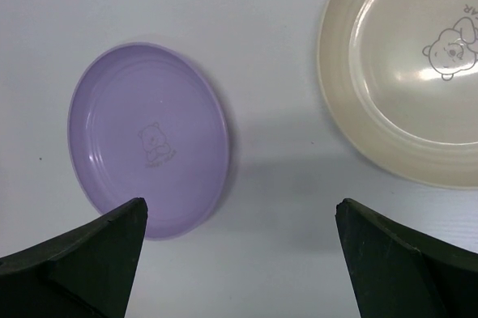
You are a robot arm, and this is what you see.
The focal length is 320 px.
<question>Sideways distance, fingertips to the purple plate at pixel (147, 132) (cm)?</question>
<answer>Left 10.0cm.</answer>
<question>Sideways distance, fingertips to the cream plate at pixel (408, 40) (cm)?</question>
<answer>Right 12.5cm.</answer>
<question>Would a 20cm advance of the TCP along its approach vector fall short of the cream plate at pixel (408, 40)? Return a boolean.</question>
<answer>False</answer>
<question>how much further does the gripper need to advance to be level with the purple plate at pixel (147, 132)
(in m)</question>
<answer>0.163m.</answer>
